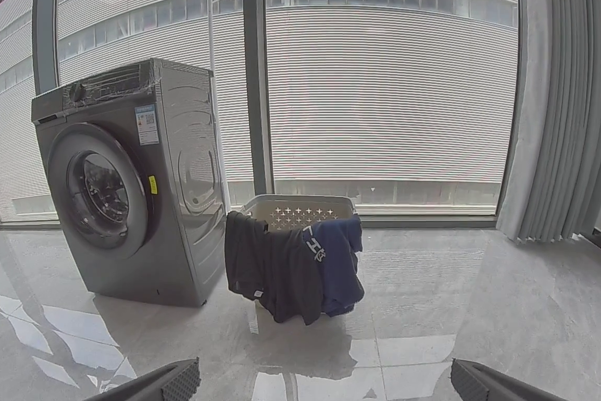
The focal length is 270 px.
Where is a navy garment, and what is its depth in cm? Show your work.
Position in the image: (336, 239)
Opposite edges: (329, 220), (352, 309)
Size in the image = sqrt((352 - 329)^2 + (309 - 220)^2) = 92 px
True size: about 27.5 cm
Distance = focal length * true size / size in the image = 270 * 27.5 / 92 = 80.7 cm
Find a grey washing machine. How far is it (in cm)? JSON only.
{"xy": [128, 139], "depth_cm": 67.0}
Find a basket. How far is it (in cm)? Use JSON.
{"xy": [284, 211], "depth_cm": 102.8}
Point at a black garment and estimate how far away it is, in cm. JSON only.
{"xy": [271, 267], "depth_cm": 79.7}
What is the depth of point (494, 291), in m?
0.979
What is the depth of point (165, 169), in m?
0.709
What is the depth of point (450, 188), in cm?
153.8
